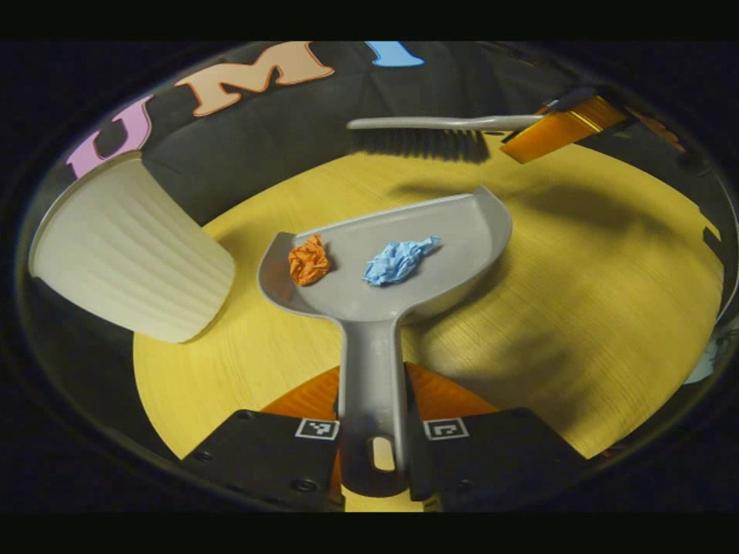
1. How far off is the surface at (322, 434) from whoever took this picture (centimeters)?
Roughly 6.5 cm
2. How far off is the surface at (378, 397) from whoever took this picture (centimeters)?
Roughly 10.3 cm
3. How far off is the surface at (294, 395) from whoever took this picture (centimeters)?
Roughly 9.8 cm
